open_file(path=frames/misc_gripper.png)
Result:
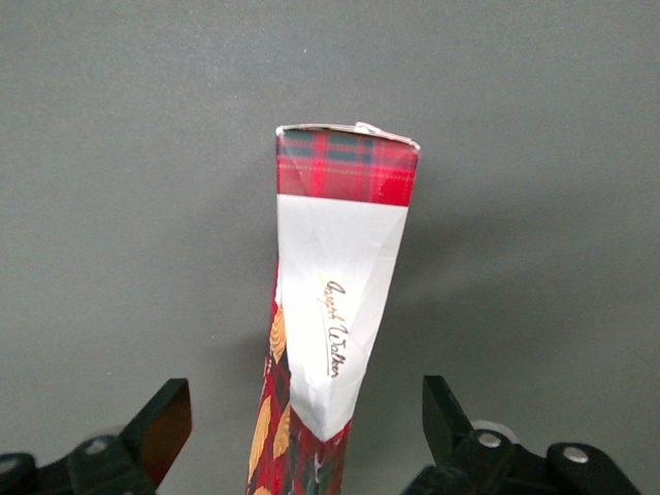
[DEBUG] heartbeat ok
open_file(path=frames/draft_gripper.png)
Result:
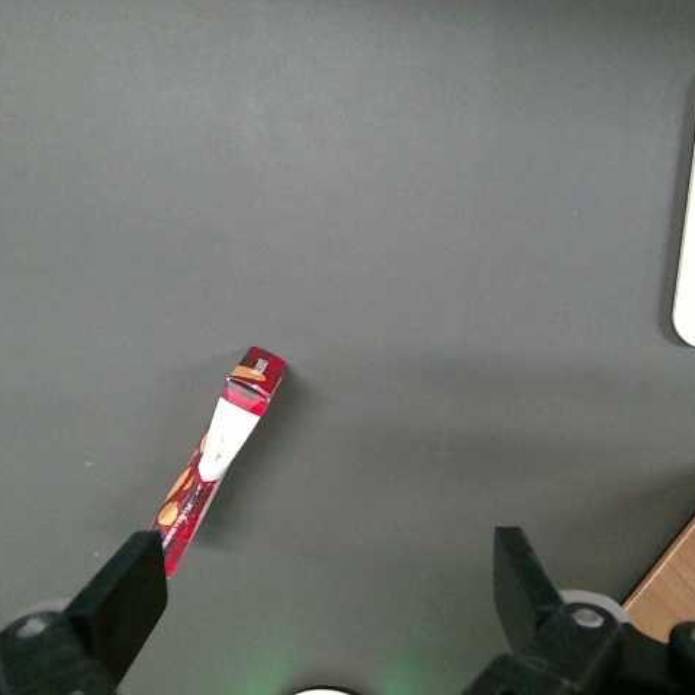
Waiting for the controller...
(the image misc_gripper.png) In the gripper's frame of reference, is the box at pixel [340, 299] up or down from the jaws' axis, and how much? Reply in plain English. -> Should be 4.6 centimeters up.
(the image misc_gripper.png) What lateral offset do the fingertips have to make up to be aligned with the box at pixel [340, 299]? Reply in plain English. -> Close to 1.4 centimeters right.
